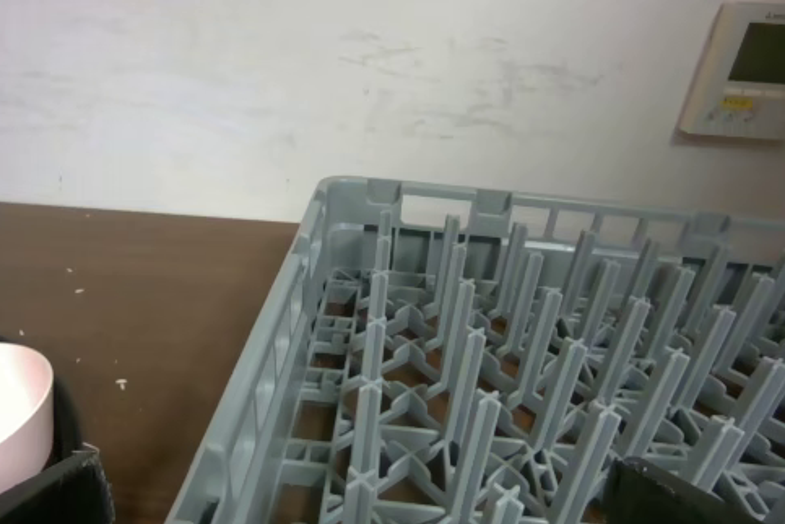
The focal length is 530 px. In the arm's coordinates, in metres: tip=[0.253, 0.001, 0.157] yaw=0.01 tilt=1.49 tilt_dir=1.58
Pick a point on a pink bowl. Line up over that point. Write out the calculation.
Pink bowl: at (5, 402)
Spot straight below the gripper: below the picture
Gap right in the picture ≈ -0.199 m
Gap up in the picture ≈ 0.167 m
Picture right, in the arm's axes = (cos(yaw), sin(yaw)) = (cos(0.01), sin(0.01)) = (1.000, 0.010)
Picture up, in the arm's axes = (-sin(yaw), cos(yaw)) = (-0.010, 1.000)
Move = gap right · picture right + gap up · picture up = -0.199 · (1.000, 0.010) + 0.167 · (-0.010, 1.000) = (-0.201, 0.165) m
Goal = tip + move = (0.253, 0.001) + (-0.201, 0.165) = (0.052, 0.166) m
Distance to move = √((-0.201)² + 0.165²) = 0.260 m
Lined up already (within 0.02 m)? 0.260 ≥ 0.02, so no
